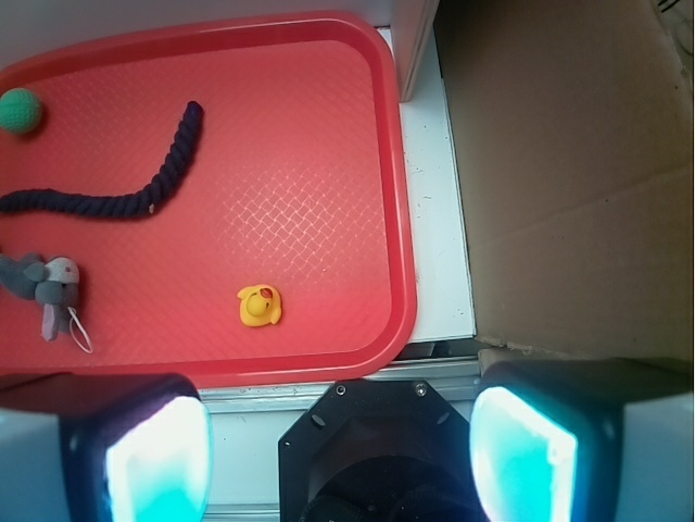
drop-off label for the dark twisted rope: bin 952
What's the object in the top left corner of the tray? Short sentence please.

It's a green textured ball.

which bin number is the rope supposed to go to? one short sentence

The rope goes to bin 952.

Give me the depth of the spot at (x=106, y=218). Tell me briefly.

0.297 m, roughly.

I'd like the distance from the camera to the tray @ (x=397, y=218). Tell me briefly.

Close to 0.288 m.

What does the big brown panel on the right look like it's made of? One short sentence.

It looks like cardboard.

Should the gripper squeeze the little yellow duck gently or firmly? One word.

Gently

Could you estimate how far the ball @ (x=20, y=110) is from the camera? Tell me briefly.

Looks like 0.295 m.

